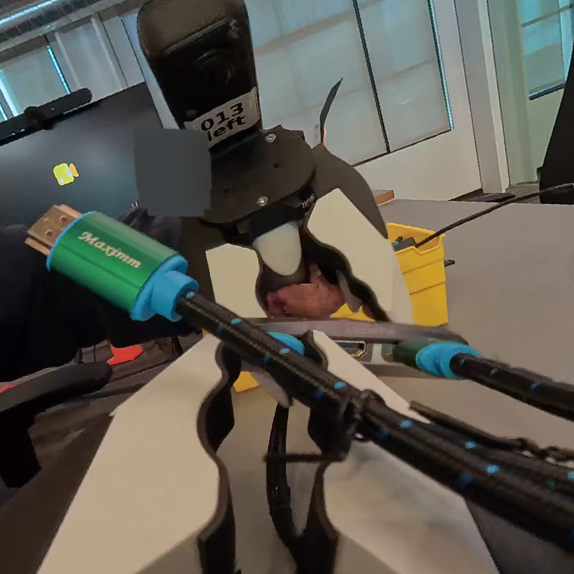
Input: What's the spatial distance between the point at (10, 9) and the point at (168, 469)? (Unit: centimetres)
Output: Straight-line distance, the point at (10, 9) to the point at (168, 469): 517.8cm.
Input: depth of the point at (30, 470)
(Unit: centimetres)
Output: The range from the camera to the point at (30, 470) is 55.8cm.
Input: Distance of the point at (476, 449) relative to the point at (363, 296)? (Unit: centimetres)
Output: A straight line from the point at (363, 296) to the point at (476, 449) would be 15.5cm long.
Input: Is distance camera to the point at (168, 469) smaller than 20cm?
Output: Yes
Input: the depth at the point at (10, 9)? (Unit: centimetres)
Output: The point at (10, 9) lies at roughly 415.8cm from the camera.
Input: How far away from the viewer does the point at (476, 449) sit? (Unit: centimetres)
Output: The camera sees the point at (476, 449) at a depth of 6.7cm.
